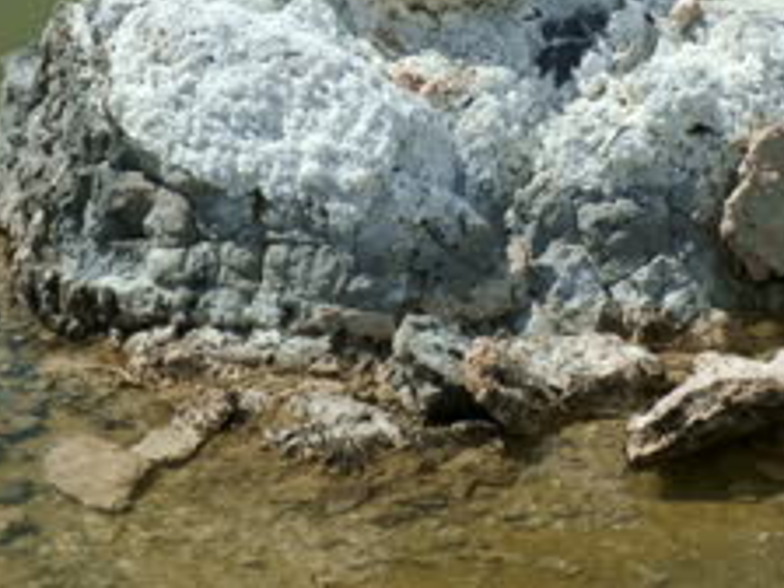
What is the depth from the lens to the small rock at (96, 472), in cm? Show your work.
Edge pixels: (50, 445), (135, 495)
Real size across the line of sight ≈ 33.0 cm
Size in the image = √((135 − 50)² + (495 − 445)²) = 99 px
Focal length ≈ 2310 px
Depth = focal length × real size ÷ size in the image = 2310 × 33.0 ÷ 99 = 770.0 cm
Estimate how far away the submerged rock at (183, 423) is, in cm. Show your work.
Edge pixels: (145, 462), (235, 396)
Real size across the line of sight ≈ 37.9 cm
Size in the image = √((235 − 145)² + (462 − 396)²) = 112 px
Depth = focal length × real size ÷ size in the image = 2310 × 37.9 ÷ 112 = 781.7 cm
